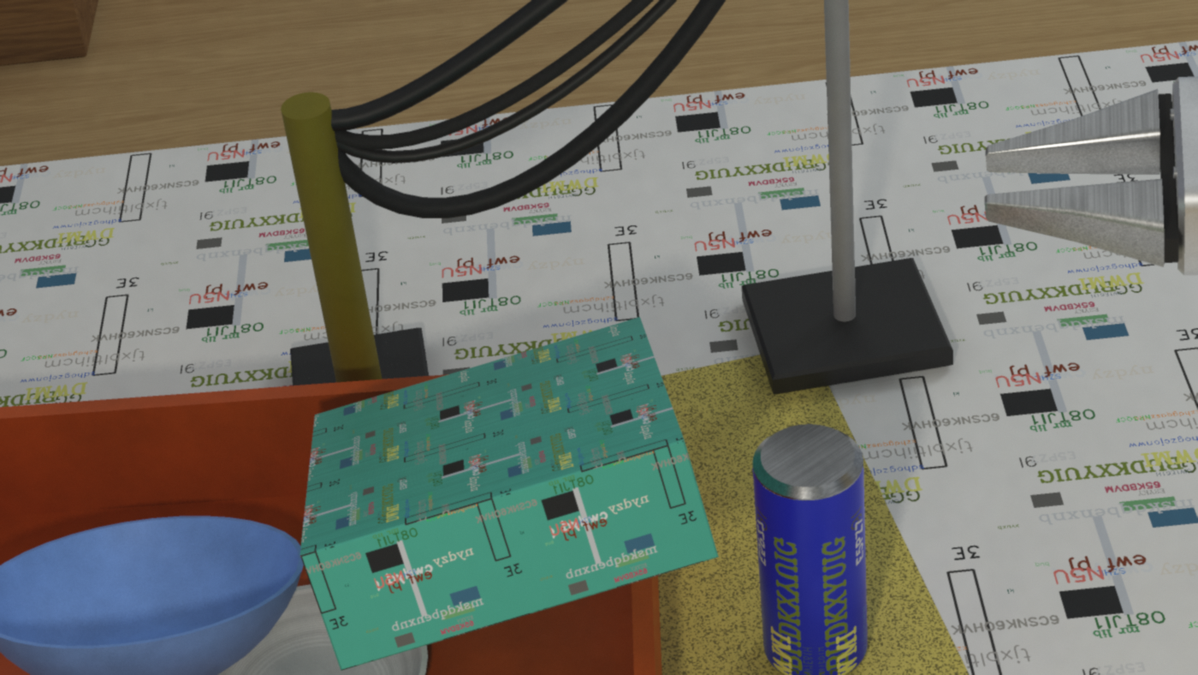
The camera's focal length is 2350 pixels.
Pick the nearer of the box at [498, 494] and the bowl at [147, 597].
The box.
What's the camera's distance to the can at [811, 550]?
About 1.13 m.
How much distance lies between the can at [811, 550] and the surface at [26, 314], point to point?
About 0.60 m.
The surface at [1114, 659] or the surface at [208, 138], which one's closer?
The surface at [1114, 659].
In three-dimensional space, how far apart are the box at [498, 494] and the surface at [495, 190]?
About 0.30 m.
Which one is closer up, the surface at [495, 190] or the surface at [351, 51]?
The surface at [495, 190].
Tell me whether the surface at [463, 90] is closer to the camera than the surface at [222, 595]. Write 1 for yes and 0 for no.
0
